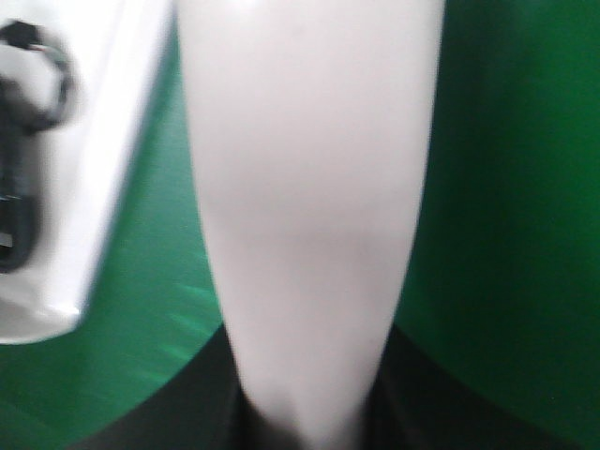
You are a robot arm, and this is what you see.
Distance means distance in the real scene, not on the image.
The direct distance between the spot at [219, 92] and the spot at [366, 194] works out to 2.7 centimetres.
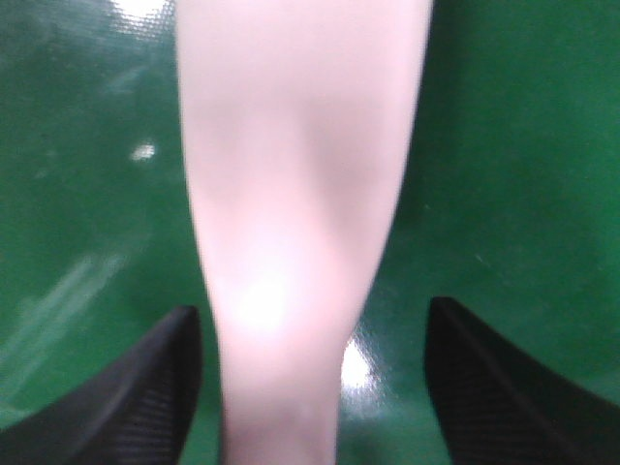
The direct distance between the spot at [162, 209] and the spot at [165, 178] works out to 1.0 centimetres.
